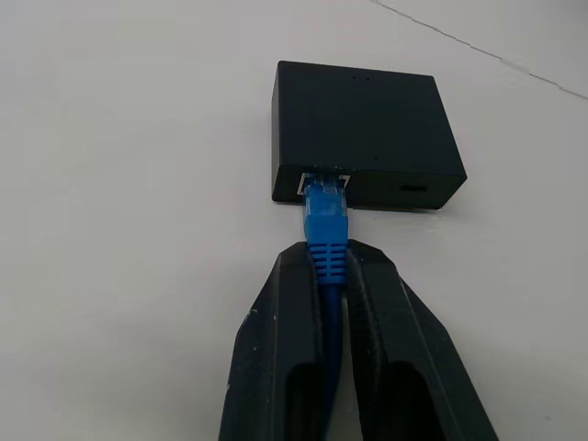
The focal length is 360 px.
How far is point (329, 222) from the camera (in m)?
0.09
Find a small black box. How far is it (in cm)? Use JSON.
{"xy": [361, 130], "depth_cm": 10.3}
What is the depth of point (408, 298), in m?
0.07
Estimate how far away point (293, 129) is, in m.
0.10
